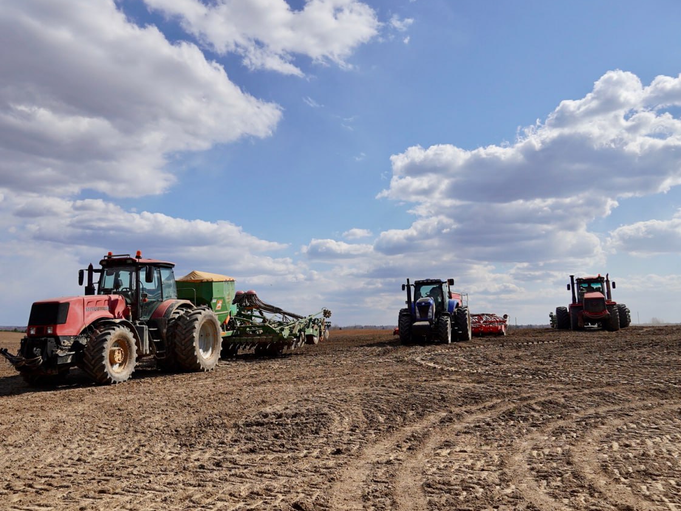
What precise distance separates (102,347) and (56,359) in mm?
828

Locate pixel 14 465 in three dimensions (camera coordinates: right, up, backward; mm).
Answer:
(-3364, -2169, -5182)

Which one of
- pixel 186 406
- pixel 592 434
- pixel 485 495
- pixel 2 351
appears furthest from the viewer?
pixel 2 351

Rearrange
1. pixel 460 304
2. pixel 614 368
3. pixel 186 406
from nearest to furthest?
pixel 186 406
pixel 614 368
pixel 460 304

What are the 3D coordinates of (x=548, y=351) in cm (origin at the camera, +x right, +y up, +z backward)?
(636, -295, -1571)

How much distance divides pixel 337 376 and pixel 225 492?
6533mm

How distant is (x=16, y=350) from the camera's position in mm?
21351

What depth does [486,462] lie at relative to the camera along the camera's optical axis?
17.0 feet

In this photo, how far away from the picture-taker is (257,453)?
5548mm

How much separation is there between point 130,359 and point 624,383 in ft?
32.1

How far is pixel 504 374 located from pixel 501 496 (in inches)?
281

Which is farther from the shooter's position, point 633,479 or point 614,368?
point 614,368

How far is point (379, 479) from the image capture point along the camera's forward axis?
4.70m

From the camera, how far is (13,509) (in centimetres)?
405

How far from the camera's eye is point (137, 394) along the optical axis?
8998mm

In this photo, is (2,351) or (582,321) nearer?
(2,351)

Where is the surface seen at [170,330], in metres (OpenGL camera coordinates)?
(-4.02, -1.77, -11.94)

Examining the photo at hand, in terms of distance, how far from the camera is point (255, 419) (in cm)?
688

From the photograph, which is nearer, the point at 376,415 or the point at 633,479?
the point at 633,479

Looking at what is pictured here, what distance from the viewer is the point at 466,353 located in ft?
50.8

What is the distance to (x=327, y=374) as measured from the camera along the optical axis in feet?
36.6

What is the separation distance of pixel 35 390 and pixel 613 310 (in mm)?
24266

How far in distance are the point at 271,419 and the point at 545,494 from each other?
369 cm
